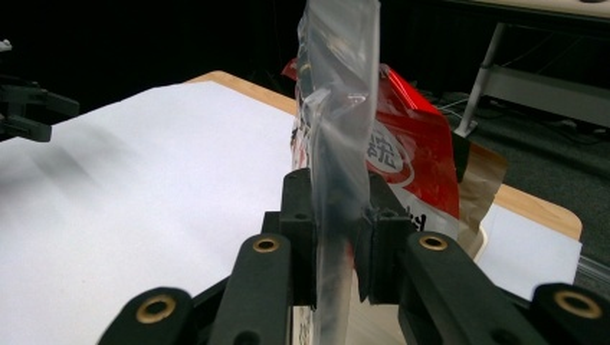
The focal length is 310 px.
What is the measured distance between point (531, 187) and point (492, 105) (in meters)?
0.705

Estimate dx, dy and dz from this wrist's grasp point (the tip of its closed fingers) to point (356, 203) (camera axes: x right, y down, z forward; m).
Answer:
(0.005, 0.001, -0.031)

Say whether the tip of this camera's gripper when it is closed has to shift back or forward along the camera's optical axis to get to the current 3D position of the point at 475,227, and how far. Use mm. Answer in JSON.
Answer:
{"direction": "forward", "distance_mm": 144}

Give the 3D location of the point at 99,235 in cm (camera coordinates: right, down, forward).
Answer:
(-24.9, 7.6, 37.8)

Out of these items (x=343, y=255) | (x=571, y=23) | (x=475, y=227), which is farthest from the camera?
(x=571, y=23)

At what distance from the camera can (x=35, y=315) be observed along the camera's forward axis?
0.304 metres

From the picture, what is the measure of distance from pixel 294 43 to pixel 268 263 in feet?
5.643

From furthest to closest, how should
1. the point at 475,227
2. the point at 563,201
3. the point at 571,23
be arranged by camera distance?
the point at 563,201 > the point at 571,23 > the point at 475,227

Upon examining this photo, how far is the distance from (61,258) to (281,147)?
0.321 metres

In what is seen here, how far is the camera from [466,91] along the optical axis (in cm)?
202.8

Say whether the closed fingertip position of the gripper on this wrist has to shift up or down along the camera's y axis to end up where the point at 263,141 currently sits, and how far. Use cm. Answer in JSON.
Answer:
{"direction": "up", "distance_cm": 5.9}

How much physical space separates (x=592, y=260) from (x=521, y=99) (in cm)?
76.4

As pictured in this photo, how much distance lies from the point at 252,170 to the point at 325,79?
1.323ft

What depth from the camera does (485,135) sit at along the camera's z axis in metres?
1.722

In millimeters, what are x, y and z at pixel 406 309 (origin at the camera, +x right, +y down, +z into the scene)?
(24, 33, 75)

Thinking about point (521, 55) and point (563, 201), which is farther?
point (521, 55)

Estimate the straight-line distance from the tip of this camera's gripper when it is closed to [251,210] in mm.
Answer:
309

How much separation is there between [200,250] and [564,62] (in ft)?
6.367

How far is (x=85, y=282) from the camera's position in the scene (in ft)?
1.082

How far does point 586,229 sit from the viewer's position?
1.228 m

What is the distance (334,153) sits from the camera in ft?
0.252

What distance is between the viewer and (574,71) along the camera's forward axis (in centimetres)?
153.8

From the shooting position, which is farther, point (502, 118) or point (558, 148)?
point (502, 118)

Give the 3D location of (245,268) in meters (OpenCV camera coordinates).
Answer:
(-0.012, 0.020, 0.064)

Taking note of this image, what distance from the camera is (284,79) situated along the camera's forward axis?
5.827 feet

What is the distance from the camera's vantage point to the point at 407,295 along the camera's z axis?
0.074m

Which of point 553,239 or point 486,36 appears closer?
point 553,239
